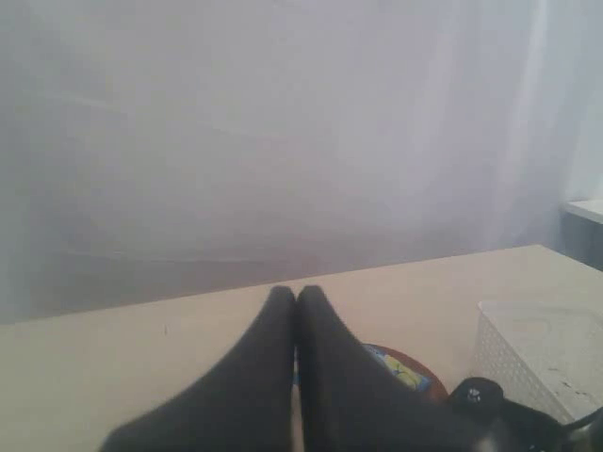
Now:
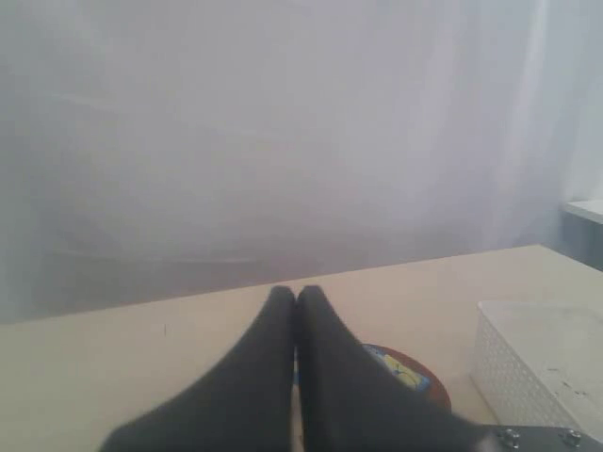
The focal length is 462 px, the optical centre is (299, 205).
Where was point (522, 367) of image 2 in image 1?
[522, 367]
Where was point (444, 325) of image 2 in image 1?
[444, 325]
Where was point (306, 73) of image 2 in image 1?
[307, 74]
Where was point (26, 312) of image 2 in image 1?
[27, 311]
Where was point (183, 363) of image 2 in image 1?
[184, 362]
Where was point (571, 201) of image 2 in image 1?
[571, 202]
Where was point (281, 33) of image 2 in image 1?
[281, 33]
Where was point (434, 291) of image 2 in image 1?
[435, 291]
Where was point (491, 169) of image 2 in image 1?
[491, 169]
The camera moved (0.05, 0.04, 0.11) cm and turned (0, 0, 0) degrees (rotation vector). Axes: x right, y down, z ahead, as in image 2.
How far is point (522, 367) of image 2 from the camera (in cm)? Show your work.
Same point in image 1: (522, 367)
Lens distortion: small
Corrected for the turn = (522, 367) rotated by (0, 0, 0) degrees = (522, 367)
Shift in x = 522 - 522 = 0 px, too small to triangulate
Depth: about 43.0 cm
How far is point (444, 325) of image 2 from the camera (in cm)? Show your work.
Same point in image 1: (444, 325)
Lens distortion: small
Corrected for the turn = (444, 325) rotated by (0, 0, 0) degrees = (444, 325)
Shift in x = 444 - 444 = 0 px, too small to triangulate
Depth: about 69.0 cm
